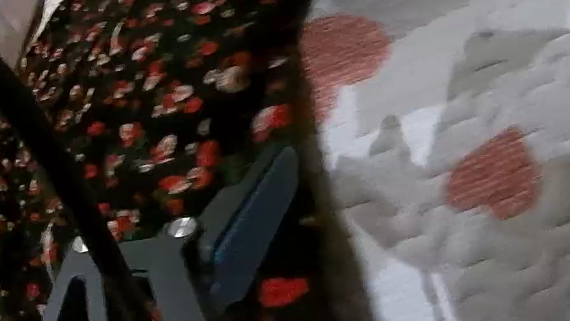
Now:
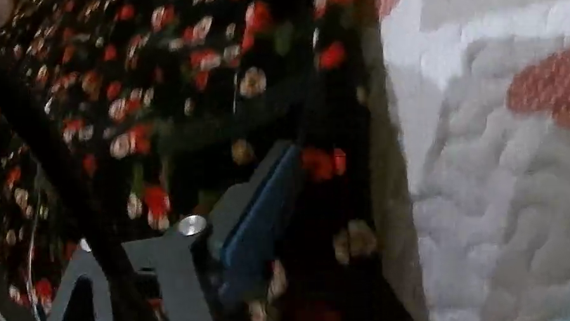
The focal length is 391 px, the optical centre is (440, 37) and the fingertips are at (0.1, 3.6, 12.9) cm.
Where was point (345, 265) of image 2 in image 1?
out of view
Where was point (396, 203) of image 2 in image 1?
[356, 299]
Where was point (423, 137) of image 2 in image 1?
[372, 240]
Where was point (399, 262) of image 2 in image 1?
out of view
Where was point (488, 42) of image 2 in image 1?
[422, 138]
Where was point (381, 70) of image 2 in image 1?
[325, 178]
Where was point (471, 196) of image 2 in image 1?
[424, 289]
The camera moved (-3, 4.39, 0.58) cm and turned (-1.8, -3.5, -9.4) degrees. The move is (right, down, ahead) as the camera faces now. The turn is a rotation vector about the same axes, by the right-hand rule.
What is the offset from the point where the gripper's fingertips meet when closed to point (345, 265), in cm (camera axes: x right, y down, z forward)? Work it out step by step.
In image 1: out of view, so can't triangulate
Depth by eye ≈ 12.1 cm
Right of the camera ≈ -3.5 cm
Down from the camera ≈ 8.3 cm
Offset = (right, down, depth) − fingertips = (-3.5, 8.3, 12.1) − (0.1, 3.6, 12.9) = (-3.6, 4.7, -0.8) cm
Is that point where the fingertips would close? no
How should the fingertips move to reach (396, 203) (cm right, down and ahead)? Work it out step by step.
In image 1: (356, 299)
Lens distortion: too large to triangulate
Depth by eye ≈ 15.7 cm
Right of the camera ≈ -1.9 cm
Down from the camera ≈ 7.2 cm
Offset = (right, down, depth) − fingertips = (-1.9, 7.2, 15.7) − (0.1, 3.6, 12.9) = (-2.0, 3.6, 2.8) cm
Is that point where the fingertips would close? no
